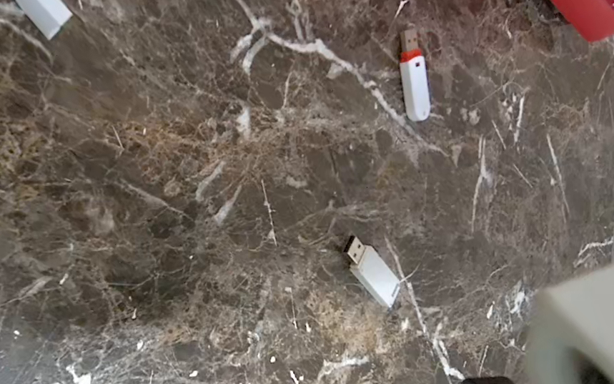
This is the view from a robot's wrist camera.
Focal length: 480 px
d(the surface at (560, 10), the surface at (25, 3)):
44.3 centimeters
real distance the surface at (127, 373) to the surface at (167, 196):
7.7 centimeters
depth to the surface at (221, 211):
23.7 centimeters
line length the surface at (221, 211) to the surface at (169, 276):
4.1 centimeters
